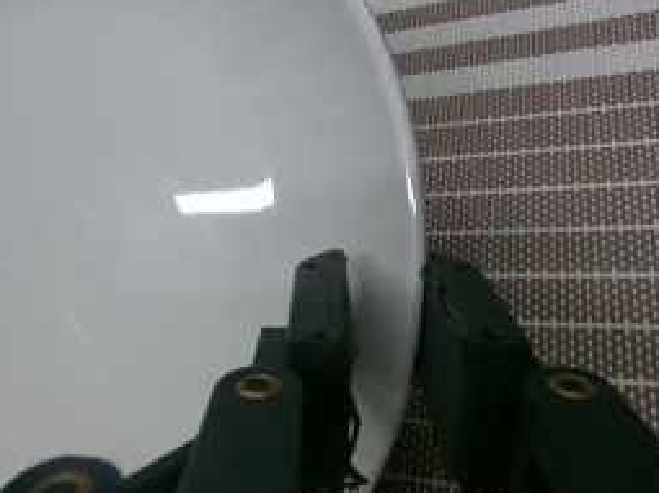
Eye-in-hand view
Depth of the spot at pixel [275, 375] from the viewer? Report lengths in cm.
Its depth is about 7.0 cm.
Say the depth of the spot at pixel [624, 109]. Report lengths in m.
It's roughly 0.151 m from the lens.
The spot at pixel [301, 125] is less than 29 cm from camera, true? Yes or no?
yes
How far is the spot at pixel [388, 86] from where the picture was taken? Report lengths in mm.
It's 99 mm away.
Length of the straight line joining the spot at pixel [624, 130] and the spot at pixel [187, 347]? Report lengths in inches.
approx 4.9 in
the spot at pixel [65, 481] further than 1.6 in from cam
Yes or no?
yes
